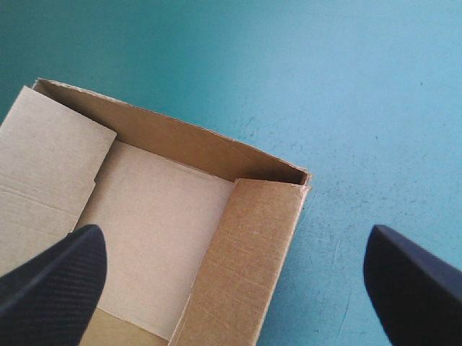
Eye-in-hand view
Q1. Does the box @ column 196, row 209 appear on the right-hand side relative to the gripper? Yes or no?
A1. No

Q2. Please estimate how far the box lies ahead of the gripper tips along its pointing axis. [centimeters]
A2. 25.2 cm

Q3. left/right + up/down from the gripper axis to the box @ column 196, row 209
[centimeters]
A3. Left by 4.0 cm, down by 12.6 cm

